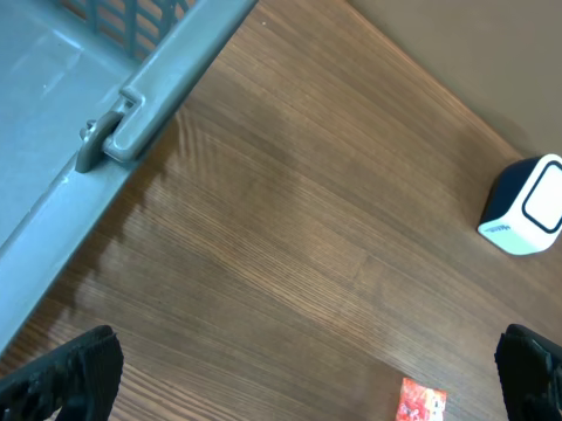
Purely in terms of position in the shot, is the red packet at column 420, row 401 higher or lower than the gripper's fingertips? The red packet at column 420, row 401 is lower in the shot.
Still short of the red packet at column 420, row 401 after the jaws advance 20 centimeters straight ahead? yes
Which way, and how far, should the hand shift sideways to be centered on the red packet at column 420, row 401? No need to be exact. Maybe 13 centimeters to the right.
